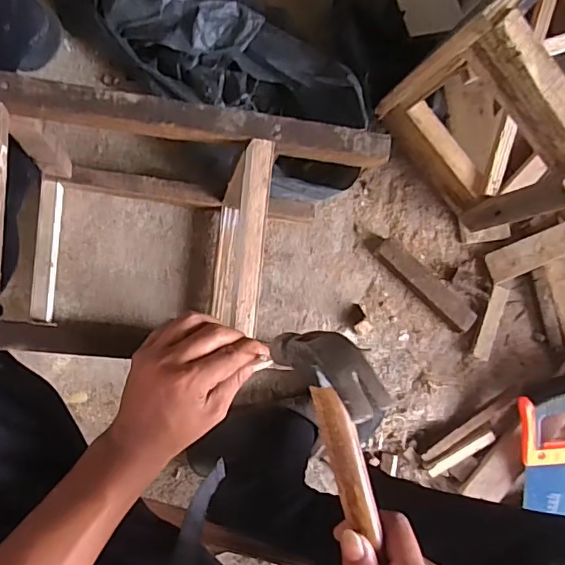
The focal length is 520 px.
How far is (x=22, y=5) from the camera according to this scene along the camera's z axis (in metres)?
0.613

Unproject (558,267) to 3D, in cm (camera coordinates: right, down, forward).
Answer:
(39.6, -1.2, 79.3)

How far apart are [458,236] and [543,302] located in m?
0.161

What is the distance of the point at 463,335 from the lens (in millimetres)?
763

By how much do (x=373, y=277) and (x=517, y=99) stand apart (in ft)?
0.885

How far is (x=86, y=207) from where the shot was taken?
0.662m

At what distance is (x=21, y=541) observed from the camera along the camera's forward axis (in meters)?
0.323

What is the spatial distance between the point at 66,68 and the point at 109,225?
0.660 feet

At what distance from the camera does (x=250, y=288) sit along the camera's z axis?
443 mm

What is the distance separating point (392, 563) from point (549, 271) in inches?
23.95

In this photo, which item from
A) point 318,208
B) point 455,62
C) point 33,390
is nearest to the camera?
point 33,390

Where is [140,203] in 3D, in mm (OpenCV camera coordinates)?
(-185, -95, 678)

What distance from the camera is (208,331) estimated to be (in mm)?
389

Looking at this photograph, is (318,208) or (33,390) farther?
(318,208)

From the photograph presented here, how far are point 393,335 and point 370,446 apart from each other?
164mm

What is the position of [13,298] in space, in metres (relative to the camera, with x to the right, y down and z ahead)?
(-0.330, 0.024, 0.619)

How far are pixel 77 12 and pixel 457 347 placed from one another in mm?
673

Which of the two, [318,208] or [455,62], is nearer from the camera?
[455,62]

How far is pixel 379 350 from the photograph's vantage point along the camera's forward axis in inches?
28.86

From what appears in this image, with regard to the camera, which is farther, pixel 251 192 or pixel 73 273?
pixel 73 273

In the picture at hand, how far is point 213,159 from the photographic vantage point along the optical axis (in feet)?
2.153

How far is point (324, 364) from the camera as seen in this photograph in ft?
0.908

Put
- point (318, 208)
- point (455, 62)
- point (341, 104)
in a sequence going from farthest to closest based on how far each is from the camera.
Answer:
point (318, 208) > point (341, 104) > point (455, 62)
